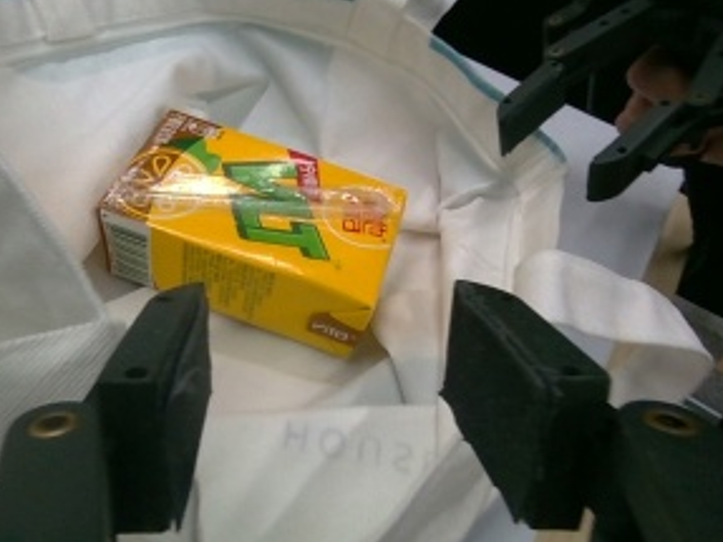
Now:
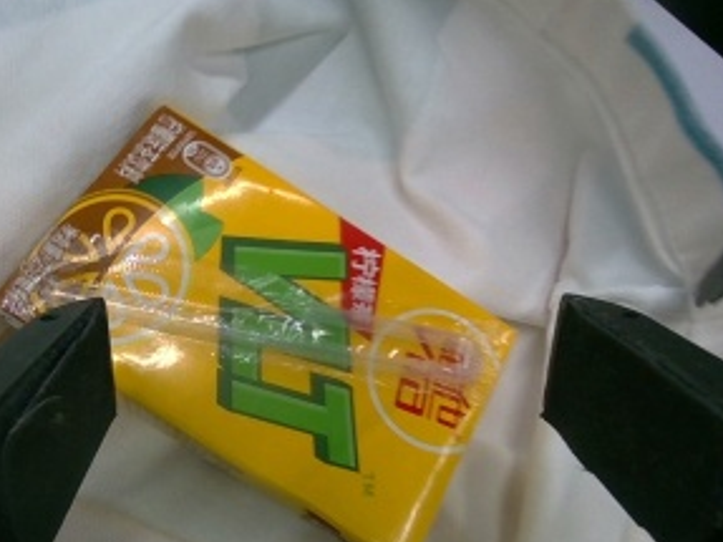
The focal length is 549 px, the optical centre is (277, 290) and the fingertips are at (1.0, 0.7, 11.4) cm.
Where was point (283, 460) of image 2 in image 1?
[284, 259]
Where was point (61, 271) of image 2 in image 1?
[134, 186]
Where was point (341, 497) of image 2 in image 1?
[322, 272]
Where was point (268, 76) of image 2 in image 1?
[225, 115]
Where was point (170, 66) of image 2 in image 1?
[171, 91]
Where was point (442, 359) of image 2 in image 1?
[365, 206]
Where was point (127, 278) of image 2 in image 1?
[173, 186]
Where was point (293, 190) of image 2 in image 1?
[256, 138]
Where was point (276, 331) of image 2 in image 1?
[264, 203]
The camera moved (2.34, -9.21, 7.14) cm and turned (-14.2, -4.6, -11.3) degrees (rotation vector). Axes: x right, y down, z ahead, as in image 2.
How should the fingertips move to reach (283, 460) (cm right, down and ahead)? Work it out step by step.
Match in image 1: (284, 259)
Lens distortion: small
Corrected for the turn = (284, 259) rotated by (14.2, 4.6, 11.3) degrees = (350, 125)
Shift in y = 125 − 460 = -335 px
Pixels from centre = 125 − 290 = -165 px
Depth = (focal length × move down − pixels from centre × move ahead) ÷ shift = (549 × (-9.21) − (-165) × 7.14) ÷ (-335) = (-5056.29 − (-1178.1)) ÷ (-335) = -3878.19 ÷ (-335) = 11.6 cm
Right of the camera = (x − centre x) × depth ÷ focal length = (283 − 277) × 11.6 ÷ 549 = 0.1 cm
Down from the camera = (y − centre y) × depth ÷ focal length = (460 − 290) × 11.6 ÷ 549 = 3.6 cm
From the fingertips = (right, down, depth) − fingertips = (0.1, 3.6, 11.6) − (1.0, 0.7, 11.4) = (-0.9, 2.9, 0.2) cm
Is that point where the fingertips would close? no
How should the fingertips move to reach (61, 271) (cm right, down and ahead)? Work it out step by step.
Match in image 1: (134, 186)
Lens distortion: small
Corrected for the turn = (134, 186) rotated by (14.2, 4.6, 11.3) degrees = (208, 14)
Shift in y = 14 − 271 = -257 px
Pixels from centre = 14 − 290 = -276 px
Depth = (focal length × move down − pixels from centre × move ahead) ÷ shift = (549 × (-9.21) − (-276) × 7.14) ÷ (-257) = (-5056.29 − (-1970.64)) ÷ (-257) = -3085.65 ÷ (-257) = 12.0 cm
Right of the camera = (x − centre x) × depth ÷ focal length = (61 − 277) × 12.0 ÷ 549 = -4.7 cm
Down from the camera = (y − centre y) × depth ÷ focal length = (271 − 290) × 12.0 ÷ 549 = -0.4 cm
From the fingertips = (right, down, depth) − fingertips = (-4.7, -0.4, 12.0) − (1.0, 0.7, 11.4) = (-5.7, -1.1, 0.6) cm
Is that point where the fingertips would close? no
